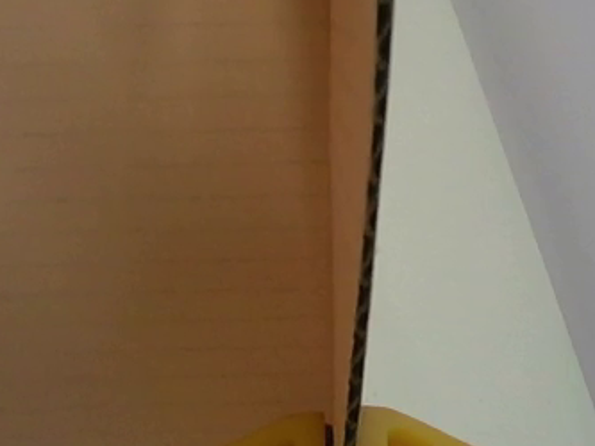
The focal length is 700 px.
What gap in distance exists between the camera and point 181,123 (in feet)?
0.245

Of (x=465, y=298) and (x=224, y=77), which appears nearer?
(x=224, y=77)

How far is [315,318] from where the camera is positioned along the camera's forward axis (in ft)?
0.268

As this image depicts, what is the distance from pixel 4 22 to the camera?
0.072m

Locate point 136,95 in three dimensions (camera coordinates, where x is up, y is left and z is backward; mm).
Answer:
(14, 17, -74)

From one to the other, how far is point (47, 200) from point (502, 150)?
0.409 metres

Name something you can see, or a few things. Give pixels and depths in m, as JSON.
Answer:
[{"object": "pink panel", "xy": [24, 204], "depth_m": 0.079}]

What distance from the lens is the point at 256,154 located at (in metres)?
0.075

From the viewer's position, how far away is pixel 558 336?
472 mm

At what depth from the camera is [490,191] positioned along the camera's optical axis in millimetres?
423

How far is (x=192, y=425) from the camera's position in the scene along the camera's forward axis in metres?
0.088

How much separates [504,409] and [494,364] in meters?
0.027

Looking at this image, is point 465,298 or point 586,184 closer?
point 465,298

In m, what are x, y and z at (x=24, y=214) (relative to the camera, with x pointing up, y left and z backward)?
(0.001, 0.030, -0.079)

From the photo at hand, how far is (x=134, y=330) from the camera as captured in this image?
0.274ft

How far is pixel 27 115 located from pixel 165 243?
2.0 cm

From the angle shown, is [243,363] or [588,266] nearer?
[243,363]
